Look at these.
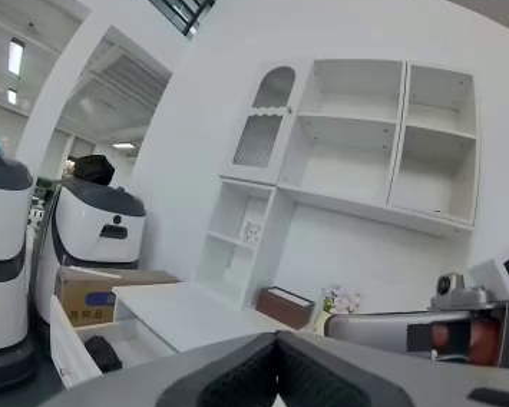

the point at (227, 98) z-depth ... 1.448 m
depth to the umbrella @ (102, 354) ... 0.444 m
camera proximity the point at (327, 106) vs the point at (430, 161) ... The point at (430, 161)
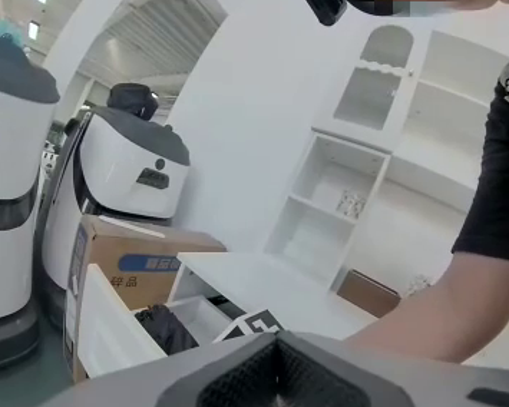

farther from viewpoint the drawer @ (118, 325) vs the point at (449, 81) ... The point at (449, 81)
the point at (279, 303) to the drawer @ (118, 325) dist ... 0.320 m
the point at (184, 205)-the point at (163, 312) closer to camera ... The point at (163, 312)
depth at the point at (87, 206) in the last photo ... 0.792 m
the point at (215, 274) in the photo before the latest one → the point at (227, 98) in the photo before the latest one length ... 1.167 m
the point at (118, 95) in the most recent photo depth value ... 0.951 m
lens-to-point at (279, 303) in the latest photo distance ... 0.443 m
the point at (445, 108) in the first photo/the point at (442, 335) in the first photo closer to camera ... The point at (442, 335) in the first photo
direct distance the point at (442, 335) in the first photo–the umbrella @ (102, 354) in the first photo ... 0.719 m
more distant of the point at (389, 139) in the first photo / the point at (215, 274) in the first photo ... The point at (215, 274) in the first photo
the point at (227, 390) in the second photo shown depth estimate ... 0.061 m
